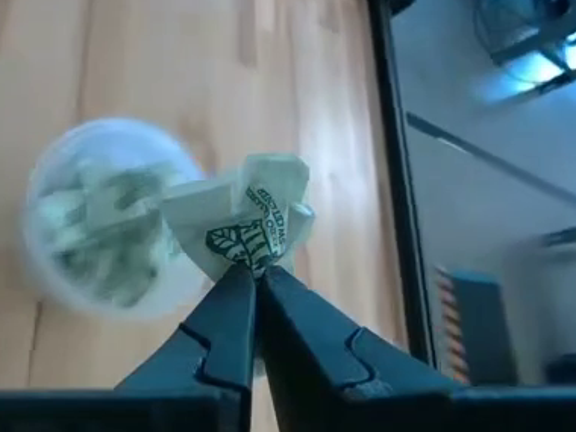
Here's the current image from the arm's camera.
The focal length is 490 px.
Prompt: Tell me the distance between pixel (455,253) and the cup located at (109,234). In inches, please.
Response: 87.9

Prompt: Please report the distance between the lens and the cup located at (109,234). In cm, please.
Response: 24.4

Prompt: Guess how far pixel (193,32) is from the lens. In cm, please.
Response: 42.7

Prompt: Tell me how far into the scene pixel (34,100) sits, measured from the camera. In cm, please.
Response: 31.1

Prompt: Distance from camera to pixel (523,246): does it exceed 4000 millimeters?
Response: No

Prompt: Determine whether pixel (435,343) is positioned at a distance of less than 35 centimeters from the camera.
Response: No

